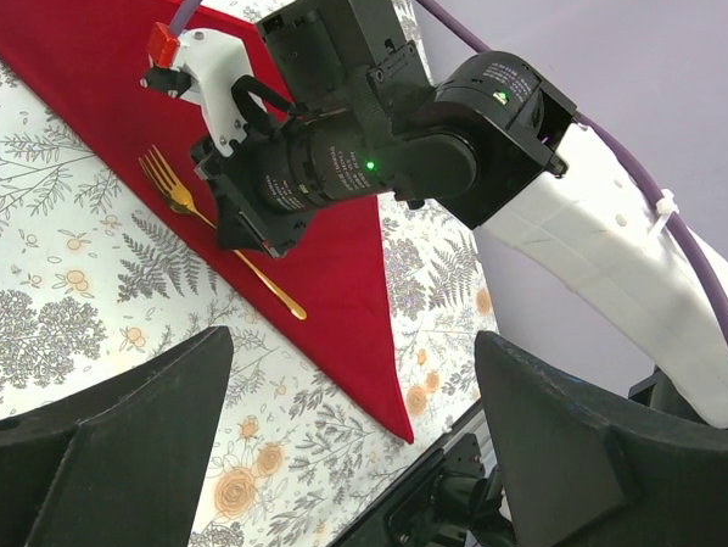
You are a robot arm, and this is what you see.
please estimate depth for the surface at (x=192, y=96) Answer: The camera is 29.9 cm from the surface at (x=192, y=96).
What's the distance to the surface at (x=522, y=122) from the camera position? Answer: Close to 22.8 cm.
what depth is the surface at (x=228, y=489) at Answer: Approximately 40.6 cm.
depth of the surface at (x=280, y=199) Answer: It's about 32.4 cm away.
camera to the surface at (x=183, y=111) distance pls Answer: The depth is 41.8 cm.
Which is farther away in this picture, the surface at (x=500, y=273) or the surface at (x=524, y=180)? Answer: That would be the surface at (x=500, y=273).
What distance separates the surface at (x=183, y=111) from the surface at (x=280, y=199)? Answer: Around 16.8 cm.
If I drew a straight line from the surface at (x=522, y=122) to the surface at (x=500, y=273), how long would it be? Answer: Roughly 56.1 cm.
